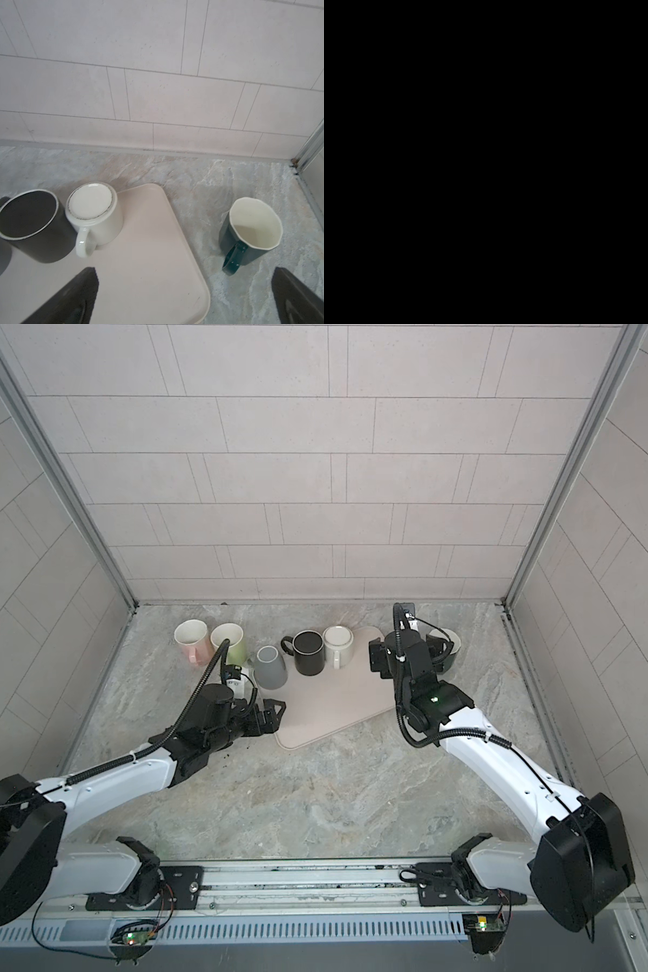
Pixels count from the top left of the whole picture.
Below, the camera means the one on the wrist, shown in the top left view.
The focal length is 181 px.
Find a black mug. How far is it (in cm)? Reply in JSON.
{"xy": [33, 224], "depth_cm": 26.0}
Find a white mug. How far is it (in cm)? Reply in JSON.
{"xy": [96, 216], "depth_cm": 29.2}
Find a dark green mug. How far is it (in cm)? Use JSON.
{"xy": [252, 224], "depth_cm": 30.3}
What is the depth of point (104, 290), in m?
0.301
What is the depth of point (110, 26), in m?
0.340
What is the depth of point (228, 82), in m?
0.417
